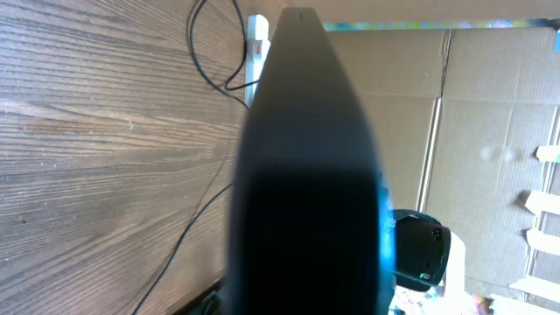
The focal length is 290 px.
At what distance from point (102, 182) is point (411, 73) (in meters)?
0.917

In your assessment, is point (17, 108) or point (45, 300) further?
point (45, 300)

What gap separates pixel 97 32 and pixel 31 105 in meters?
0.114

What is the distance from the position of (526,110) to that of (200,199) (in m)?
0.930

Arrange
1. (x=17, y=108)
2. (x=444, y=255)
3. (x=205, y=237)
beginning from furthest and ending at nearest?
(x=205, y=237) → (x=17, y=108) → (x=444, y=255)

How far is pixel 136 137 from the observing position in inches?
16.04

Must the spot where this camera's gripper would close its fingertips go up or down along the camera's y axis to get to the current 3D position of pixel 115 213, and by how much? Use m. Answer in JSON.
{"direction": "down", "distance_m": 0.044}

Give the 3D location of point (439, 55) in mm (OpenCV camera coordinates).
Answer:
(503, -324, 892)

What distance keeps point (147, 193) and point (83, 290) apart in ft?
0.481

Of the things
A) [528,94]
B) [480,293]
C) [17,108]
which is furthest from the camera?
[480,293]

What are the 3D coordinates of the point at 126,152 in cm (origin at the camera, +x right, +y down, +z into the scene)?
(-21.6, -0.7, 39.7)

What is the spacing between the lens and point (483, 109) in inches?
33.61

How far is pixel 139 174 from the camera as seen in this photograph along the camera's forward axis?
0.422m

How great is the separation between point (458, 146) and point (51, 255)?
3.298 ft

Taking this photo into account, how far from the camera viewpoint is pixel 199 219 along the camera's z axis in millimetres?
572

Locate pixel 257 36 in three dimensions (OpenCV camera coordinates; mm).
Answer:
(-51, -268, 626)

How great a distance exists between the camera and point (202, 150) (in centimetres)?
55.1

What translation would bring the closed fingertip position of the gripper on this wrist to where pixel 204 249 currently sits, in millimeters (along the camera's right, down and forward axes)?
(-160, 160, 504)

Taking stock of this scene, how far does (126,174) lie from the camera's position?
0.402 metres

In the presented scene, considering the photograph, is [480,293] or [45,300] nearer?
[45,300]

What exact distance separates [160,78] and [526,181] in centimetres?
100.0

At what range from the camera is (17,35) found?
0.272 m

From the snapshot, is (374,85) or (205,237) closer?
(205,237)

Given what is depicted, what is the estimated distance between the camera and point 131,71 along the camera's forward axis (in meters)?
0.387

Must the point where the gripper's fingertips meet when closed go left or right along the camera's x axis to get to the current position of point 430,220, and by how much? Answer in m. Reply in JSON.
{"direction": "right", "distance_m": 0.138}

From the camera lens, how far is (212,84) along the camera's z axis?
549 mm

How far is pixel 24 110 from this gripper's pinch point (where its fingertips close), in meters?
0.328
